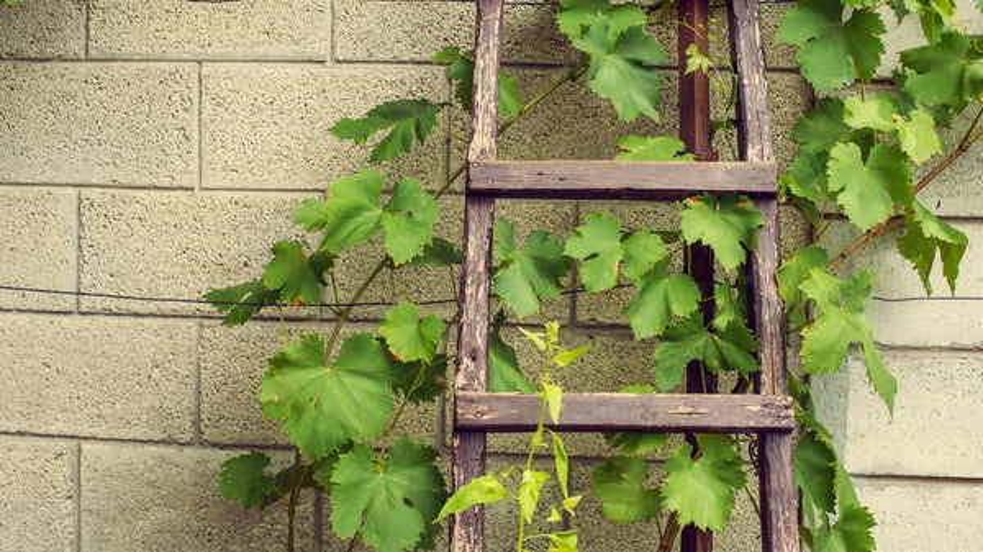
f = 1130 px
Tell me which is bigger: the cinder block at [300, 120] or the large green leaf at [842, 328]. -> the cinder block
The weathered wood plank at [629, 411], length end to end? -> ~46 cm
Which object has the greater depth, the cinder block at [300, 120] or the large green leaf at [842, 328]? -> the cinder block
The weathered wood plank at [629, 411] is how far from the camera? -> ~152 cm
